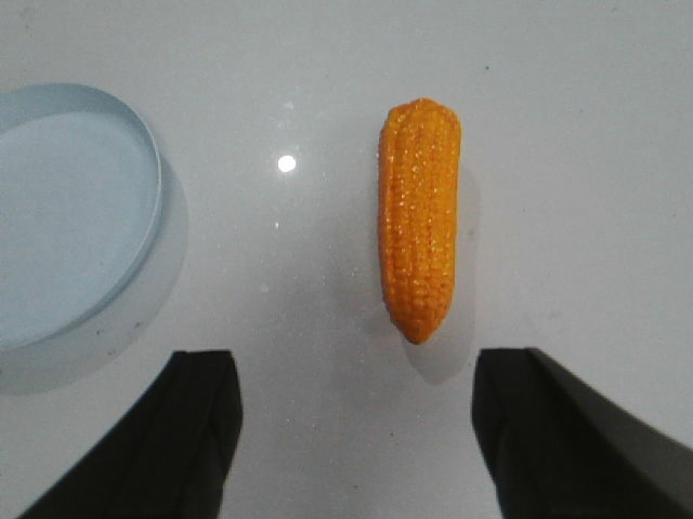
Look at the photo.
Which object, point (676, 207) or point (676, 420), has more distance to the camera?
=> Comparing how far point (676, 207) and point (676, 420) are from the camera, the farther is point (676, 207).
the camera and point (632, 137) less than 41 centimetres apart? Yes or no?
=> Yes
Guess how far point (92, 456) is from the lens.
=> Looking through the camera, point (92, 456) is about 8.0 centimetres away.
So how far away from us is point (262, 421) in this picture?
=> The distance from the camera to point (262, 421) is 28.3 centimetres.
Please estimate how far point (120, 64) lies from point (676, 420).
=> The estimated distance from point (676, 420) to point (120, 64) is 40.8 centimetres.
